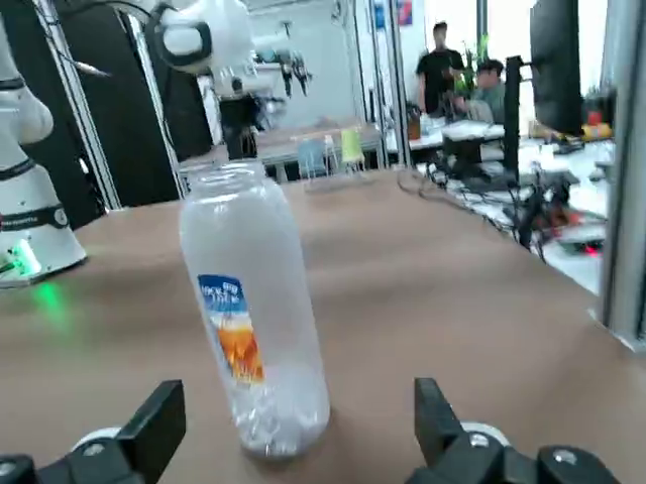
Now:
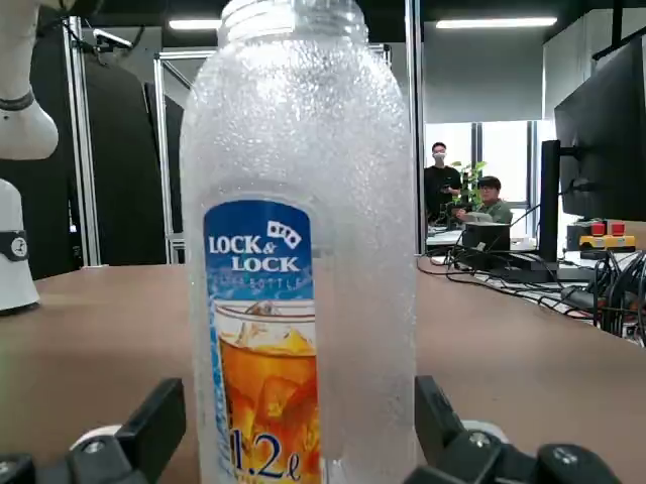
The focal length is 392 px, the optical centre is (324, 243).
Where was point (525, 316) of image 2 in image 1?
[470, 232]
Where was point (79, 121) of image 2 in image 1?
[66, 71]
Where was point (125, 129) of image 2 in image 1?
[108, 60]
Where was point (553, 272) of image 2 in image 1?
[509, 181]
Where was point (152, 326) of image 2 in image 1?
[179, 270]
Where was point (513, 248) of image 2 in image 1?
[484, 156]
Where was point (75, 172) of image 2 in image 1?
[76, 123]
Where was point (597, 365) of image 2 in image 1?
[494, 276]
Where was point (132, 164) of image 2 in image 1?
[124, 96]
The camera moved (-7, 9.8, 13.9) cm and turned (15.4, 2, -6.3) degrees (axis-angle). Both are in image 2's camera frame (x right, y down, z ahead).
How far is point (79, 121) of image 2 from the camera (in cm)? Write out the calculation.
Same point in image 1: (66, 71)
Lens distortion: small
With the camera's turn undone = (66, 71) rotated by (-15.4, -2, 6.3) degrees = (83, 158)
Shift in y = 158 - 121 = 37 px
Pixels from centre = 158 - 243 = -85 px
Depth = (focal length × move down - pixels from centre × move ahead) / shift = (392 × 9.8 - (-85) × 13.9) / 37 = (3841.6 - (-1181.5)) / 37 = 5023.1 / 37 = 135.8 cm
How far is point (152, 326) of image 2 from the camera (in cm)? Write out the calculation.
Same point in image 1: (179, 270)
Lens distortion: small
With the camera's turn undone = (179, 270) rotated by (-15.4, -2, 6.3) degrees = (147, 363)
Shift in y = 363 - 326 = 37 px
Pixels from centre = 363 - 243 = 120 px
Depth = (focal length × move down - pixels from centre × move ahead) / shift = (392 × 9.8 - 120 × 13.9) / 37 = (3841.6 - 1668) / 37 = 2173.6 / 37 = 58.7 cm
